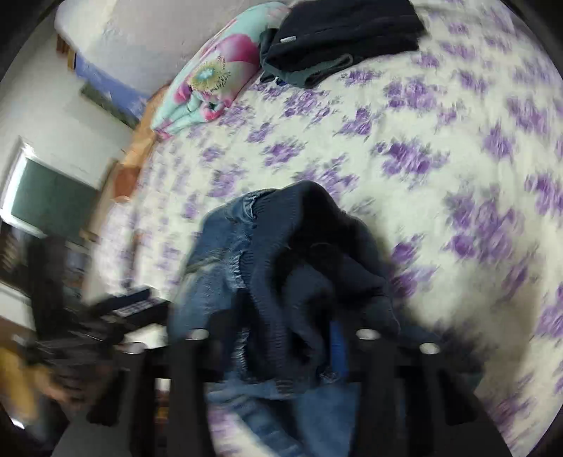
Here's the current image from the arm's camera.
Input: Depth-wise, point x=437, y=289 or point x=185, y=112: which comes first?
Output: Point x=437, y=289.
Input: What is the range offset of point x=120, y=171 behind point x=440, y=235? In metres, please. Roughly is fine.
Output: ~0.52 meters.
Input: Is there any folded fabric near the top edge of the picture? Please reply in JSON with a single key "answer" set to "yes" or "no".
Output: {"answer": "yes"}
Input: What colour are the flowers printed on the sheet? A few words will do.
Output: Purple
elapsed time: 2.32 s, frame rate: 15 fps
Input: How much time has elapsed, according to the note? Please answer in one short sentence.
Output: The elapsed time is 2.32 s.
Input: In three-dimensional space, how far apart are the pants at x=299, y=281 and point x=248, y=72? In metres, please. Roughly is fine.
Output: ~0.44 meters.
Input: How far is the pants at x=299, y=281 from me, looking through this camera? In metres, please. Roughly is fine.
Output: ~0.09 meters.
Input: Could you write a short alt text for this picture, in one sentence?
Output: A dark gripper reaches toward a crumpled piece of blue clothing on a floral-patterned sheet.
